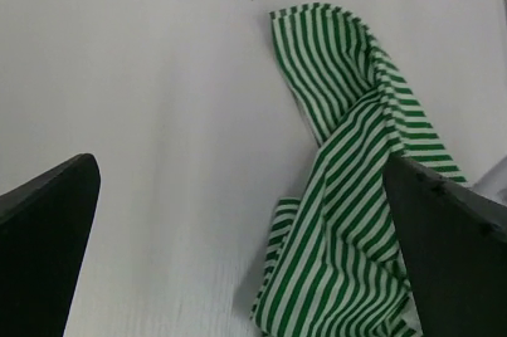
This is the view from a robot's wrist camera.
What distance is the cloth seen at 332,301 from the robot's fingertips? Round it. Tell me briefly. roughly 22 cm
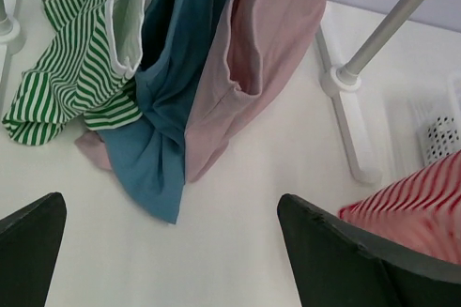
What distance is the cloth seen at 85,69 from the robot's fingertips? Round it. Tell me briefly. roughly 21 cm
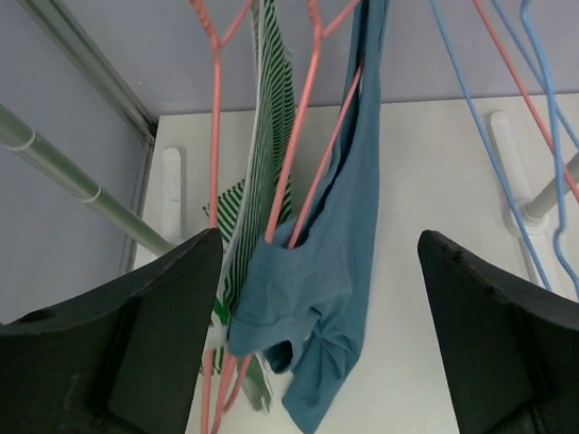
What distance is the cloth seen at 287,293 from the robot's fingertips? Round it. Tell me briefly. roughly 13 cm
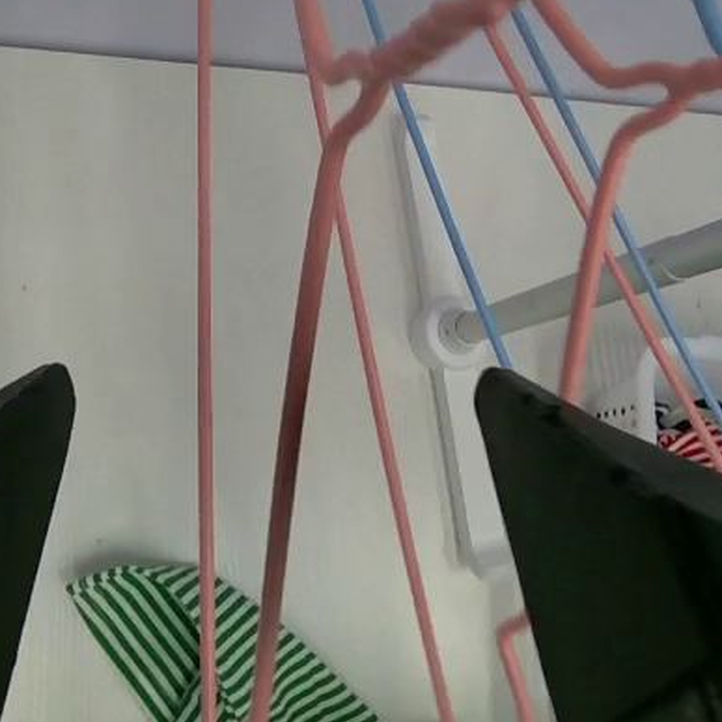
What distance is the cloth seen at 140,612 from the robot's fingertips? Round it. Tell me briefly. roughly 38 cm
